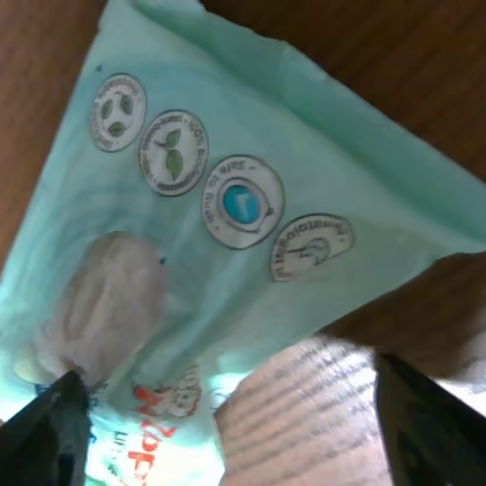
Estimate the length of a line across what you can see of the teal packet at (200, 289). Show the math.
Real size ≈ 9.1 cm
Edge pixels: (89, 451), (342, 85)
Size in the image = √((342 − 89)² + (451 − 85)²) = 445 px
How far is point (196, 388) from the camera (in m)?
0.087
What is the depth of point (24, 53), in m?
0.103
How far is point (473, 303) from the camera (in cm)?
9.2
